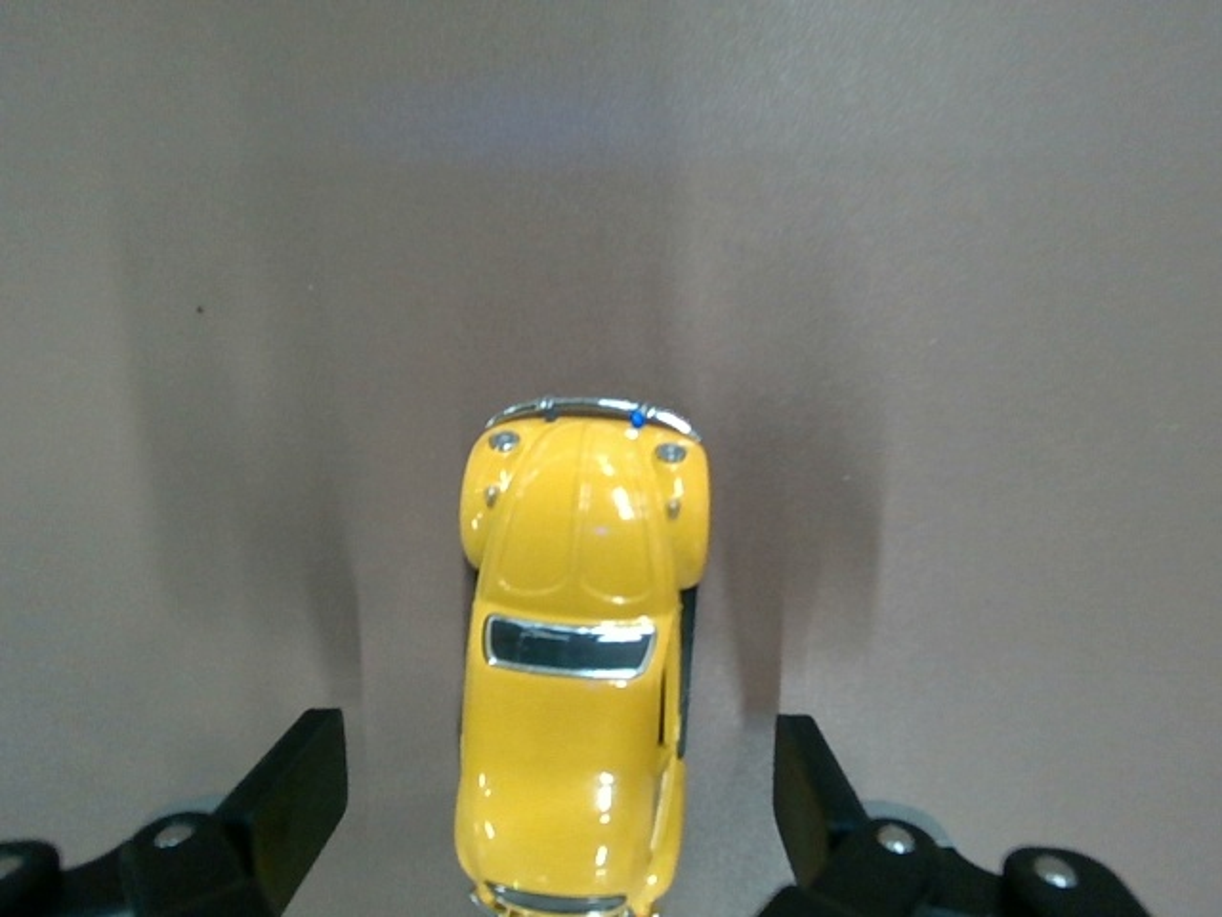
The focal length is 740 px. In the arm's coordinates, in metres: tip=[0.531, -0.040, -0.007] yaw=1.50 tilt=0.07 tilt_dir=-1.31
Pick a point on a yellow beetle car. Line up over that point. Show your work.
Yellow beetle car: at (583, 514)
Going straight down, the gripper lands at: (567, 730)
Offset right in the image: about 0.008 m
Offset up in the image: about 0.056 m
Image right, in the arm's axes = (cos(yaw), sin(yaw)) = (cos(1.50), sin(1.50)) = (0.071, 0.997)
Image up, in the arm's axes = (-sin(yaw), cos(yaw)) = (-0.997, 0.071)
Move = offset right * image right + offset up * image up = 0.008 * (0.071, 0.997) + 0.056 * (-0.997, 0.071) = (-0.055, 0.012) m
Goal = tip + move = (0.531, -0.040) + (-0.055, 0.012) = (0.476, -0.028) m
Length of the move = sqrt((-0.055)^2 + 0.012^2) = 0.056 m
Lined up already (within 0.02 m)? 0.056 >= 0.02, so no
